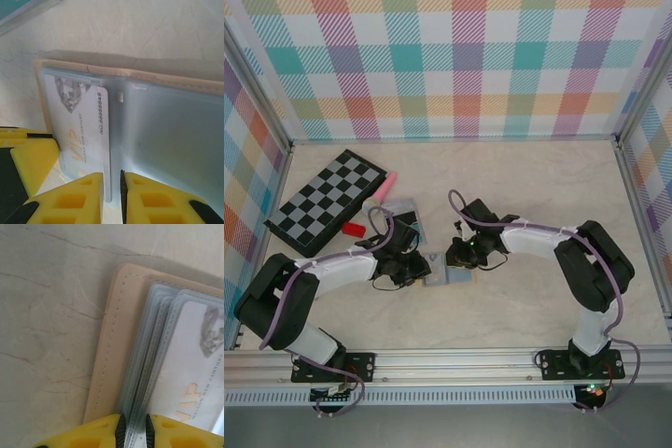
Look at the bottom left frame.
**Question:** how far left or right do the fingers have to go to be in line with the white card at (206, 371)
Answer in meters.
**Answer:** Right: 0.034 m.

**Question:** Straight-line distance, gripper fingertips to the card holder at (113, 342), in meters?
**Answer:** Around 0.040 m.

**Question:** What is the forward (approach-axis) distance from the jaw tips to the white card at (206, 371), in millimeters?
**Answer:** Around 14 mm.

